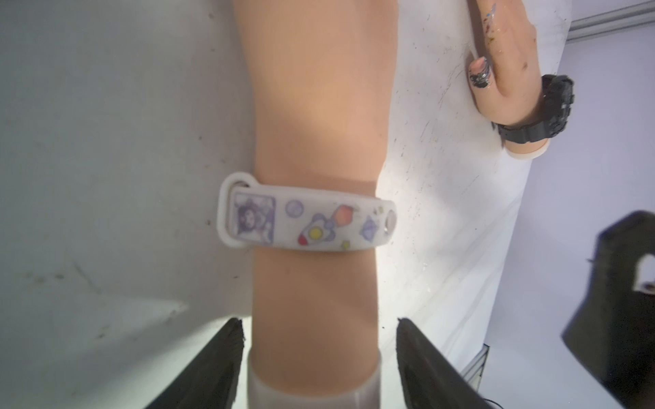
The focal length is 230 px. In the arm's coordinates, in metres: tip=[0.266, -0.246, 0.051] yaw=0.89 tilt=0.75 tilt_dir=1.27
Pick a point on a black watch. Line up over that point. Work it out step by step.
Black watch: pixel (558, 86)
Spot straight below the gripper: (322, 331)
Offset right in the image ≈ 0.300 m
Offset up in the image ≈ 0.128 m
Image right, in the arm's axes = (cos(yaw), sin(yaw)) = (cos(0.89), sin(0.89)) = (0.629, 0.777)
Image up, in the arm's axes = (-sin(yaw), cos(yaw)) = (-0.777, 0.629)
Move = offset right · image right + offset up · image up = 0.300 · (0.629, 0.777) + 0.128 · (-0.777, 0.629) = (0.089, 0.314) m
Goal = tip + move = (0.266, -0.246) + (0.089, 0.314) = (0.355, 0.068) m
Distance to move = √(0.089² + 0.314²) = 0.326 m
Already lined up (within 0.02 m)? 0.326 ≥ 0.02, so no
